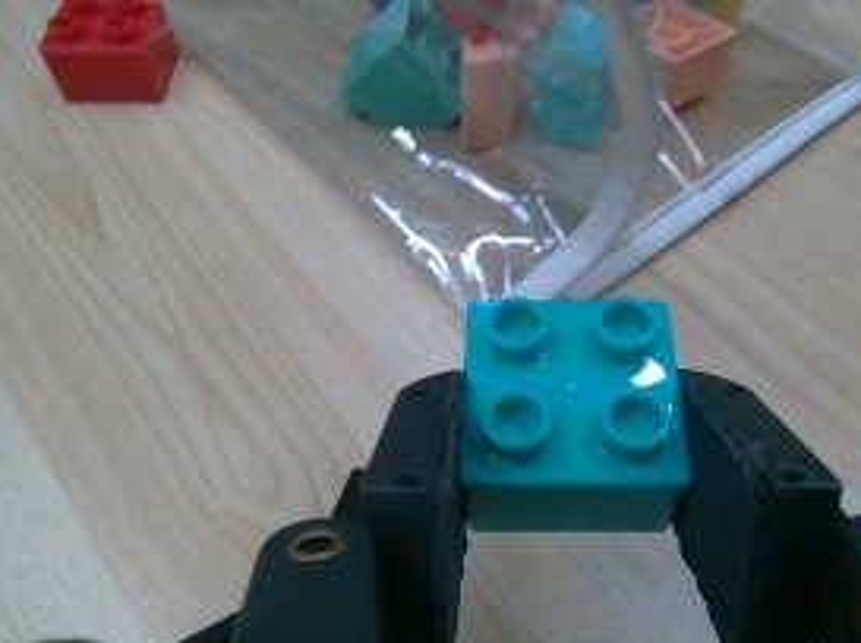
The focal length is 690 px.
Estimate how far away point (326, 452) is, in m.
0.161
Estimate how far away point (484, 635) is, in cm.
14.1
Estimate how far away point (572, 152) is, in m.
0.227
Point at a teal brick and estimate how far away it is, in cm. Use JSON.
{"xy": [575, 461], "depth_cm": 8.8}
